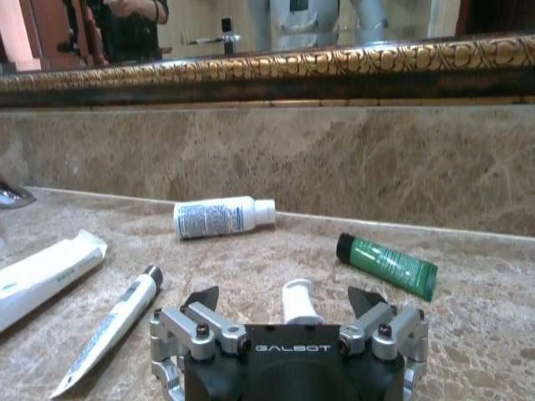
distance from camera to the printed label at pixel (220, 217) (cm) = 36.8
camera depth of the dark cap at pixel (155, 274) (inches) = 11.3
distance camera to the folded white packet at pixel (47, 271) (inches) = 11.2
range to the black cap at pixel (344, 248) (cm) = 30.9
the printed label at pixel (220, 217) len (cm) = 8.5
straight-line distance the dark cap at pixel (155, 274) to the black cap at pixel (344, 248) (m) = 0.209
